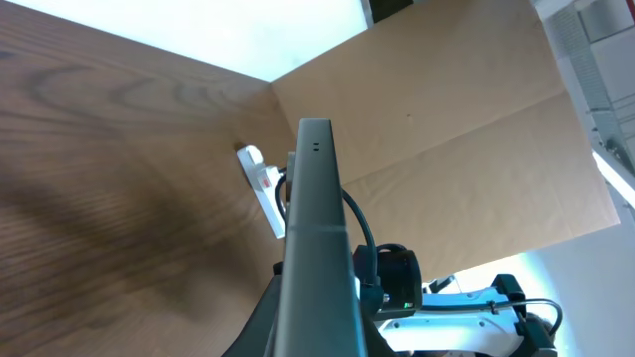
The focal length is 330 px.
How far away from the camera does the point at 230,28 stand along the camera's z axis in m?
0.63

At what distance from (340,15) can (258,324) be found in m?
0.86

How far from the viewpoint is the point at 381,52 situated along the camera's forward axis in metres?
0.98

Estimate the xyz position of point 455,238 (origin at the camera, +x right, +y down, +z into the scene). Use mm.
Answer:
(431, 188, 1008)

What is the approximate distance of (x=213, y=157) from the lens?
0.60 metres

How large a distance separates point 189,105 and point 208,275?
0.31 metres

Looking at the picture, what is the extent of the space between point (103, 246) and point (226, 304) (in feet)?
0.65

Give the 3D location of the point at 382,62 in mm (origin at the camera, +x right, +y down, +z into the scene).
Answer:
(198, -353, 985)

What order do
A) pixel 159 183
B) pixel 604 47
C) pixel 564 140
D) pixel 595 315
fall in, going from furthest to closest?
pixel 595 315, pixel 604 47, pixel 564 140, pixel 159 183

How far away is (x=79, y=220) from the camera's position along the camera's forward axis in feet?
1.07

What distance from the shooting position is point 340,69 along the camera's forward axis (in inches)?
40.38

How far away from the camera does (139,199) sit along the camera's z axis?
404 millimetres

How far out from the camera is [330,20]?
81.0 centimetres

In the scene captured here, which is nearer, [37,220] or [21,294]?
[21,294]

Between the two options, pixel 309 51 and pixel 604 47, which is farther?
pixel 604 47

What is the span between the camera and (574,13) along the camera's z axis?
2.77m

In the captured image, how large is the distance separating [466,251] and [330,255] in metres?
1.05

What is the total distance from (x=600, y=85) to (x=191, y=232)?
364.9 cm

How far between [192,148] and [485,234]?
872 mm

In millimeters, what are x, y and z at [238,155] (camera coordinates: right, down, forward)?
(-167, -48, 688)

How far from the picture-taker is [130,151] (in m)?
0.42

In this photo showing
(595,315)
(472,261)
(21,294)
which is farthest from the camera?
(595,315)

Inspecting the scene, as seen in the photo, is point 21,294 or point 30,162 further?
point 30,162
